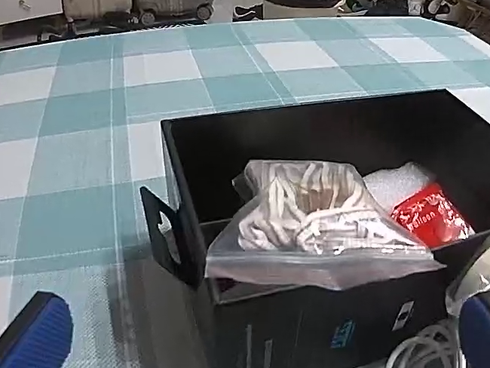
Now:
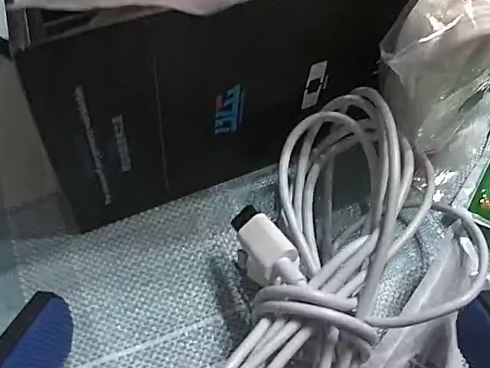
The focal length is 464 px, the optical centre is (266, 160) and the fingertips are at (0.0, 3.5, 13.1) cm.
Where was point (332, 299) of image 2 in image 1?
out of view
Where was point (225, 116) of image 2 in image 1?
[339, 338]
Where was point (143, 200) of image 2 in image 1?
out of view
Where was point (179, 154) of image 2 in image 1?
[302, 358]
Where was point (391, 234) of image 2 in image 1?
out of view
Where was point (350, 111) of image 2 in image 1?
[436, 337]
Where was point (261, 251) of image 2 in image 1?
out of view
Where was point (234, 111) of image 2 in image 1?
[346, 335]
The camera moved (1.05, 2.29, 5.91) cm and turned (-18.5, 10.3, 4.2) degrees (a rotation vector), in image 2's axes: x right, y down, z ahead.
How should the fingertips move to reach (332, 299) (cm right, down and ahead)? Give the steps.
Match in image 1: out of view, so can't triangulate
Estimated depth ≈ 10.2 cm
Right of the camera ≈ 1.5 cm
Down from the camera ≈ 3.2 cm
From the fingertips = (right, down, depth) - fingertips = (1.5, 3.2, 10.2) - (0.0, 3.5, 13.1) = (1.5, -0.3, -2.9) cm
Between the fingers? maybe
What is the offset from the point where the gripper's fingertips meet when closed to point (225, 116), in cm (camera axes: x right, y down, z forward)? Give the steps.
Match in image 1: (339, 338)
Lens distortion: too large to triangulate
Estimated depth ≈ 13.0 cm
Right of the camera = (x - centre x) · depth / focal length = (225 - 266) · 13.0 / 464 = -1.1 cm
Down from the camera = (y - centre y) · depth / focal length = (116 - 160) · 13.0 / 464 = -1.2 cm
From the fingertips = (right, down, depth) - fingertips = (-1.1, -1.2, 13.0) - (0.0, 3.5, 13.1) = (-1.1, -4.7, -0.1) cm
Between the fingers? no
